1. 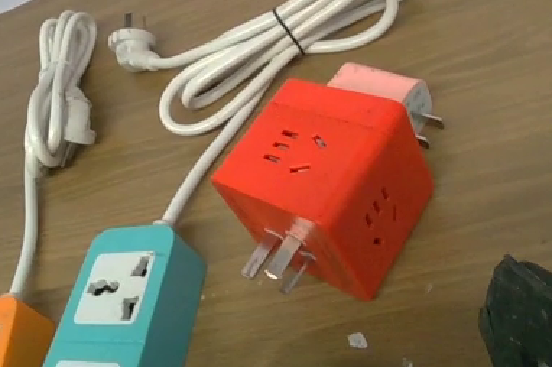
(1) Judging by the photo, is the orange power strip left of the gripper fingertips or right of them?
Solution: left
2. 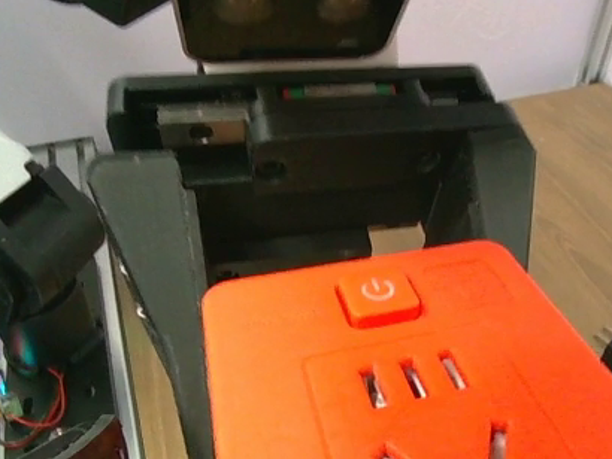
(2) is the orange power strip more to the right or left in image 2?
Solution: right
